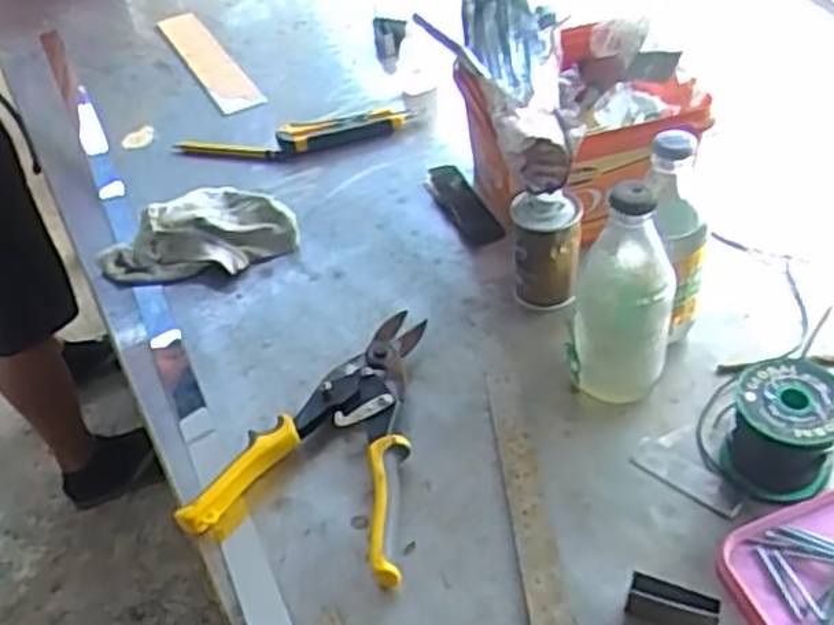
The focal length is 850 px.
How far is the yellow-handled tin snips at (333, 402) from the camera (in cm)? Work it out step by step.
Edge pixels: (394, 314), (394, 587)
Physical size ~ 20.3 cm
Size in pixels = 587 - 314 = 273 px
Distance = focal length * physical size / size in pixels = 850 * 20.3 / 273 = 63.2 cm
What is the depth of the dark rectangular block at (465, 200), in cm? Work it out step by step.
Edge pixels: (433, 167), (491, 243)
Physical size ~ 9.4 cm
Size in pixels = sqrt((491 - 433)**2 + (243 - 167)**2) = 96 px
Distance = focal length * physical size / size in pixels = 850 * 9.4 / 96 = 83.2 cm
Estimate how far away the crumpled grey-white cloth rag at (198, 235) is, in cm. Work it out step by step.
Edge pixels: (96, 259), (300, 232)
Physical size ~ 19.6 cm
Size in pixels = sqrt((300 - 96)**2 + (259 - 232)**2) = 206 px
Distance = focal length * physical size / size in pixels = 850 * 19.6 / 206 = 80.9 cm
